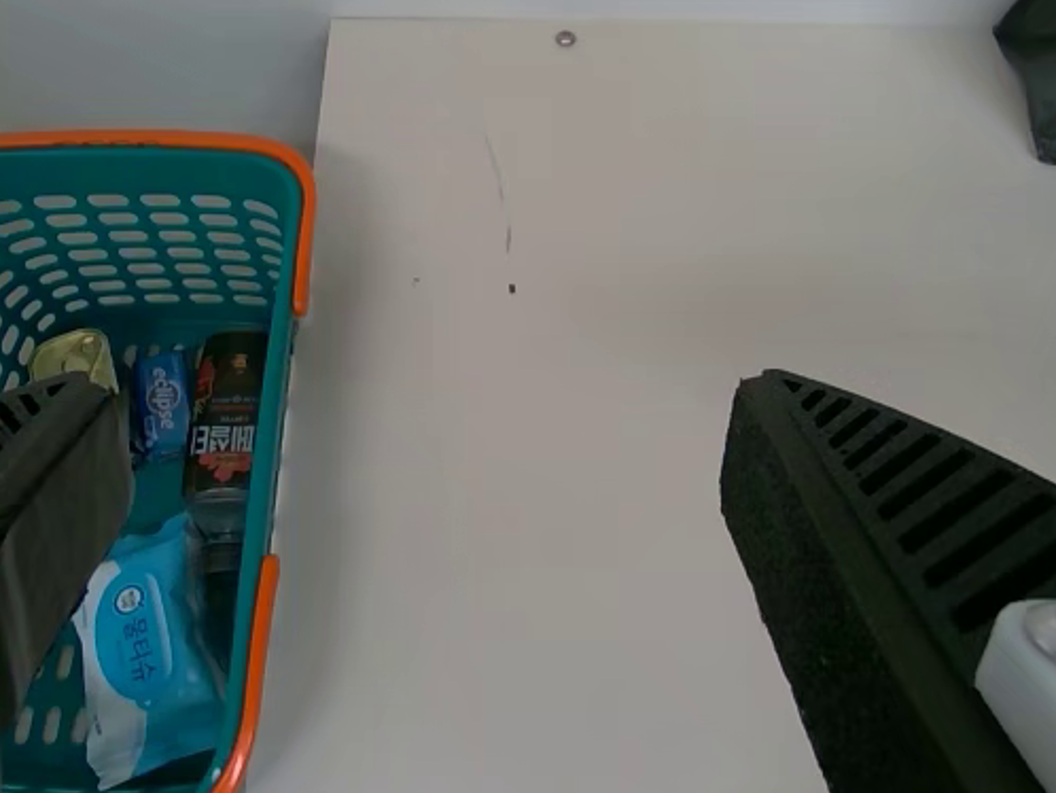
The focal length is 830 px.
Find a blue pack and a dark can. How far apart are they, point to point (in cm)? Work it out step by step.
Blue pack: pixel (151, 696), depth ≈ 47.1 cm
Dark can: pixel (217, 478), depth ≈ 51.7 cm
Difference across the image ≈ 12.0 cm
Depth difference = 51.7 − 47.1 = 4.6 cm
Total distance = √(difference across the image² + depth difference²) = √(12.0² + 4.6²) = 12.9 cm
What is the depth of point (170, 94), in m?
0.65
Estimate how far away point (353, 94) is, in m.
0.57
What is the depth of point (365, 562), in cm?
43.0
